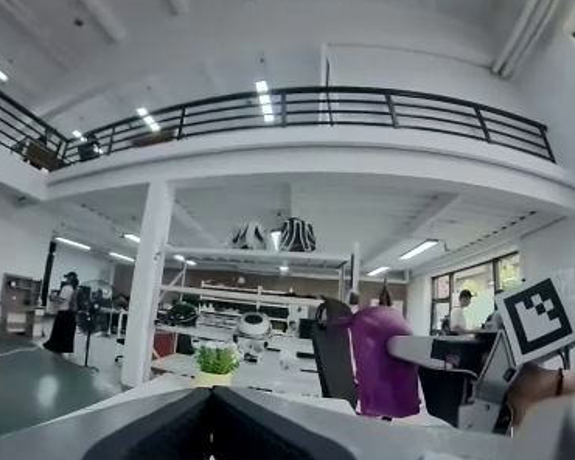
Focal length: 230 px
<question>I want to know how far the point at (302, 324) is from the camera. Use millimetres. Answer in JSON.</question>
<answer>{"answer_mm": 2857}</answer>
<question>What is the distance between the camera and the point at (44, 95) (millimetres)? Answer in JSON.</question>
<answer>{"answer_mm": 3257}</answer>
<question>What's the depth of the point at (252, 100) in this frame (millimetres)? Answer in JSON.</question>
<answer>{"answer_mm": 3033}</answer>
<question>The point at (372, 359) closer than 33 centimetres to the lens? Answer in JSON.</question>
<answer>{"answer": true}</answer>
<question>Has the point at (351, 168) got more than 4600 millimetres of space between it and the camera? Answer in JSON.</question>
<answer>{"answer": false}</answer>
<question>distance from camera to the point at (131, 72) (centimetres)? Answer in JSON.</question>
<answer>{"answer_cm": 354.6}</answer>
